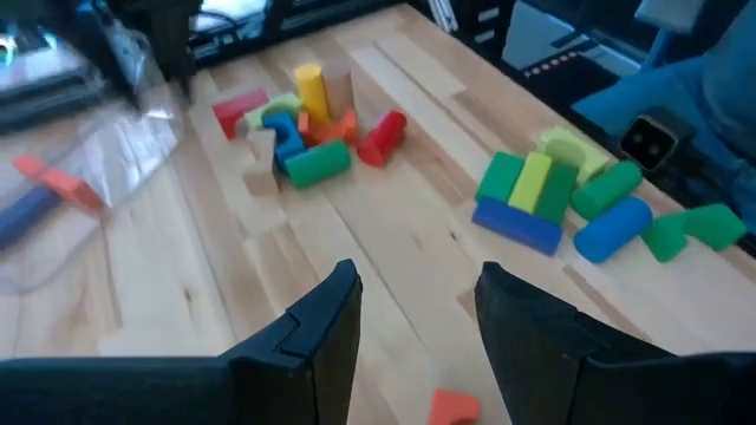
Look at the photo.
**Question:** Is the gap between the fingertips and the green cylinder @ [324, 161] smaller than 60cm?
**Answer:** yep

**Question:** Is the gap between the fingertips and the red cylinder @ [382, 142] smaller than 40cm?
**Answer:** yep

